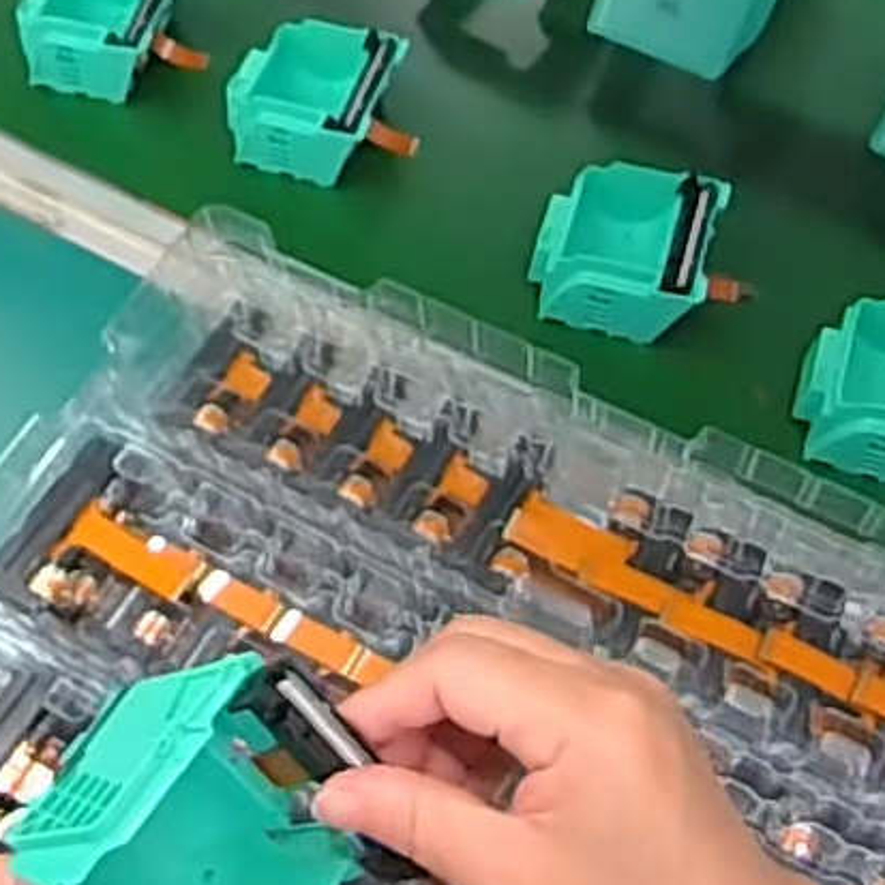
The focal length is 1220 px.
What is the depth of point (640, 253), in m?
0.56
